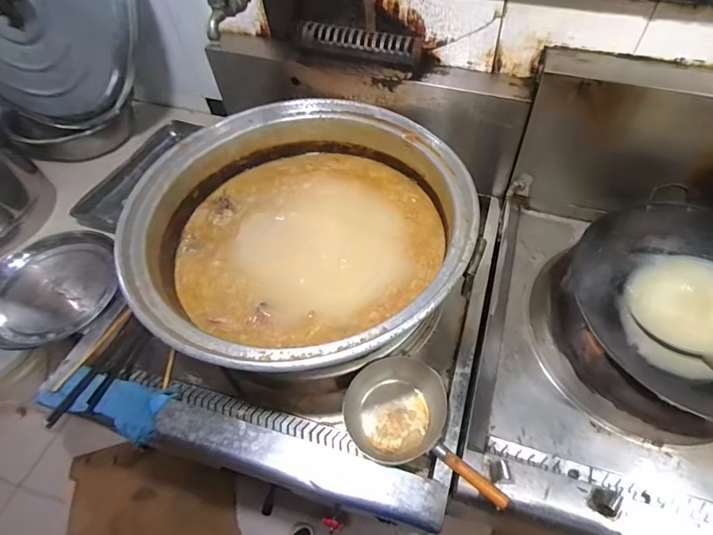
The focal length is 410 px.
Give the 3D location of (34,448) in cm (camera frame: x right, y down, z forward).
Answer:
(-115.1, 65.5, 163.2)

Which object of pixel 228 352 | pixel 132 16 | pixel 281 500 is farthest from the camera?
pixel 281 500

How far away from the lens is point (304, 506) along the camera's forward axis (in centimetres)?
141.5

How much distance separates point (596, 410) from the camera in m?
0.831

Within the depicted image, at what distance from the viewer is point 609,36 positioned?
0.845 m

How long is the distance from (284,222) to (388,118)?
375 mm

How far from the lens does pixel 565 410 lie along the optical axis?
33.12 inches

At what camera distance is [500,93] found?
984 millimetres

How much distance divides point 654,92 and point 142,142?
1.352 meters

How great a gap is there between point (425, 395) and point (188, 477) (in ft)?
3.289

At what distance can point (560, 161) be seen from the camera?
0.970 meters

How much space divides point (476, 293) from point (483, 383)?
0.241 meters

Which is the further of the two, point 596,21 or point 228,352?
point 596,21

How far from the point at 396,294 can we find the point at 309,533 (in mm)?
970

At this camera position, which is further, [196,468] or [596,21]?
[196,468]

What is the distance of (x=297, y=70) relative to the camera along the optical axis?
1057mm

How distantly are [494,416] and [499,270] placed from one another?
35.0 centimetres

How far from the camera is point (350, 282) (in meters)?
0.933

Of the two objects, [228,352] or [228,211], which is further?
[228,211]

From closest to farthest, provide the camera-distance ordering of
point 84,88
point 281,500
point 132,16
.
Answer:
point 132,16 → point 84,88 → point 281,500

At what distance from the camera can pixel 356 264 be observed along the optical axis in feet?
3.142

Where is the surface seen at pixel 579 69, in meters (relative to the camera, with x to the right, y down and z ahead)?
(0.476, -0.421, 0.833)

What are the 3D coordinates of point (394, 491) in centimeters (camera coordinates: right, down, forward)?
(7.4, 41.8, 76.8)
